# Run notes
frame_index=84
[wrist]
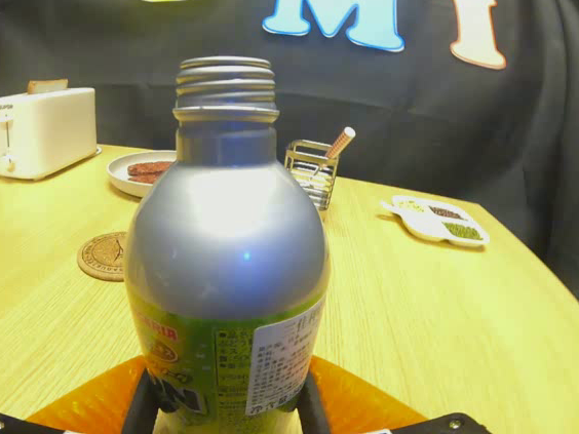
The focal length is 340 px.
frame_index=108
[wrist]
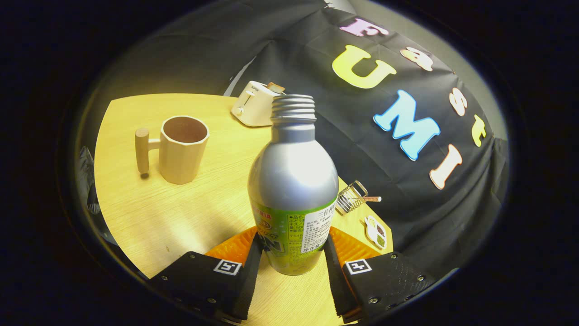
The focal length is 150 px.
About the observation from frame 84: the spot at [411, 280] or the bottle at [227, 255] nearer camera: the bottle at [227, 255]
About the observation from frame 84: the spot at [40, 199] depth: 39.4 centimetres
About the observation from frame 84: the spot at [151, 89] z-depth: 71.6 centimetres
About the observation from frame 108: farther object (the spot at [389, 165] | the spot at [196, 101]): the spot at [389, 165]
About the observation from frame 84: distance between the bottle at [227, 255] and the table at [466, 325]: 29.2 centimetres
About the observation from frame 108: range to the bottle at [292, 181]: 7.8 centimetres
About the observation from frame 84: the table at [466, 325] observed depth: 27.4 centimetres
